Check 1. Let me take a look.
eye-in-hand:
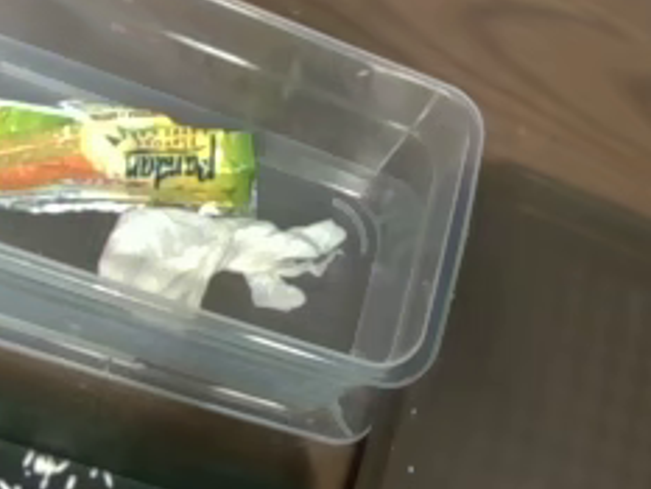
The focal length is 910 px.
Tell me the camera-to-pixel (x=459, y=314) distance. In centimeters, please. 44.9 centimeters
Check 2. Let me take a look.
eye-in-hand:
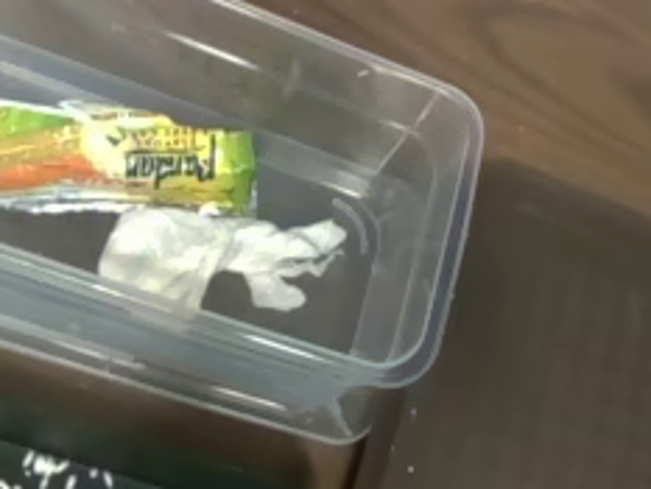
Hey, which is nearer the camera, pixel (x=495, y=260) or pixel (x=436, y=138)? pixel (x=436, y=138)
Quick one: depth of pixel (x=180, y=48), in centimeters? 40.5 centimeters
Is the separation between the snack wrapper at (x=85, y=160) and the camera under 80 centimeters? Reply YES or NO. YES
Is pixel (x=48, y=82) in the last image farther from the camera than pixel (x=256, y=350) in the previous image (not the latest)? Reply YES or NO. YES
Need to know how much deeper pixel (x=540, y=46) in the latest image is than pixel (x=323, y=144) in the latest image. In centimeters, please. 9.0 centimeters
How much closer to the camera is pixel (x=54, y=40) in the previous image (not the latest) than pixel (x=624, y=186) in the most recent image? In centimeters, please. 8.4 centimeters
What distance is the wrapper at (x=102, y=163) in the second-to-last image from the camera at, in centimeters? 42.0 centimeters
